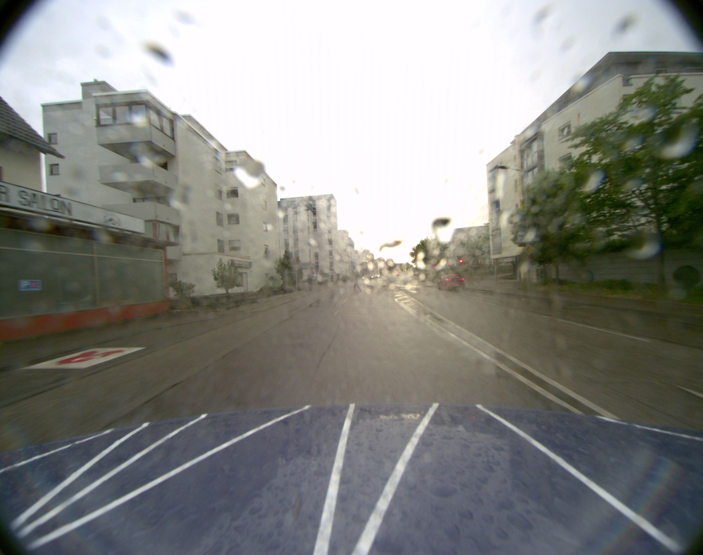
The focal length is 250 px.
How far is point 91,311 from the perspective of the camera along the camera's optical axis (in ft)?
27.9

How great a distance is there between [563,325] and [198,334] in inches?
436

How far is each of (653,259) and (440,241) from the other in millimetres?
45600

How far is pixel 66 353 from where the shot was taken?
224 inches

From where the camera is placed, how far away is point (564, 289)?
1581 centimetres

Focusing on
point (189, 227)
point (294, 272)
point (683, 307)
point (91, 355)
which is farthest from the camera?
point (294, 272)

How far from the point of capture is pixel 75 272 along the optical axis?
26.6 ft

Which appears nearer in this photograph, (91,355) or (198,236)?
(91,355)

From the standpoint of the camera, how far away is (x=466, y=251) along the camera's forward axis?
5269 centimetres

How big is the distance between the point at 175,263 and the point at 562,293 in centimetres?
2696

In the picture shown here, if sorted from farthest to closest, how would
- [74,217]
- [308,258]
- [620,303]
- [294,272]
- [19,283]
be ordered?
[308,258], [294,272], [620,303], [74,217], [19,283]

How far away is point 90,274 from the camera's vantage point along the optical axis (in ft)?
28.0

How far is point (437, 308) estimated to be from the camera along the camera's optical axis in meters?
12.0

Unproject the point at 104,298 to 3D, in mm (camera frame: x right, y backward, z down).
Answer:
(-9018, -8955, 674)

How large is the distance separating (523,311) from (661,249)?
688 centimetres

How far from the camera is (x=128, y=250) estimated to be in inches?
390

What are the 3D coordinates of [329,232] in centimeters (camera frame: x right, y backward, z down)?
(-604, -6490, -1260)

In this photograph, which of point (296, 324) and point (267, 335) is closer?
point (267, 335)

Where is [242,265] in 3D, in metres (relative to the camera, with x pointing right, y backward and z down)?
(-10.35, -23.22, -1.36)

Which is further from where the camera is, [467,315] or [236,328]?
[467,315]

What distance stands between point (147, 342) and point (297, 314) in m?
5.30

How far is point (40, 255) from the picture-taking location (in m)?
7.23

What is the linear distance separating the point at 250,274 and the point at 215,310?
1306 cm
